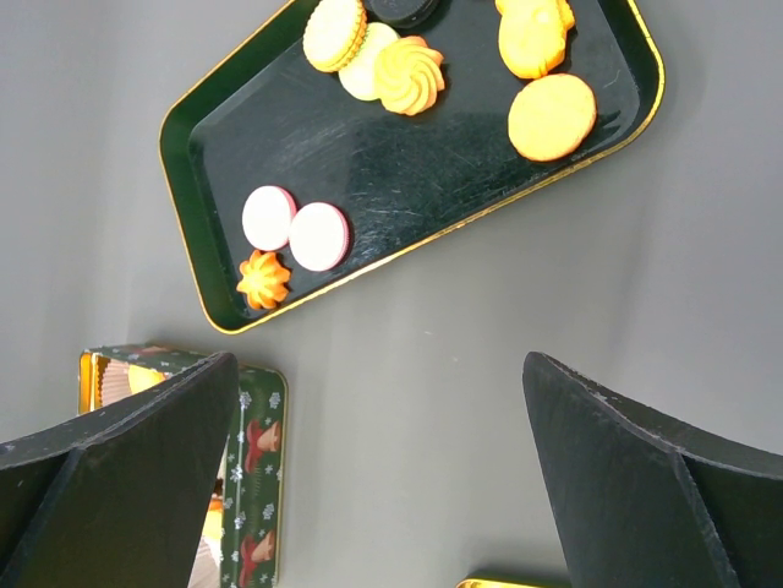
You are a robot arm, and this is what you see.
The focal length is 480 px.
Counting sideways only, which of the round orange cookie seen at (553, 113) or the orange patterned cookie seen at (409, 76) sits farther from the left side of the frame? the round orange cookie
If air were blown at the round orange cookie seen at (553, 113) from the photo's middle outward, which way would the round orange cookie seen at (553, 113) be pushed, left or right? right
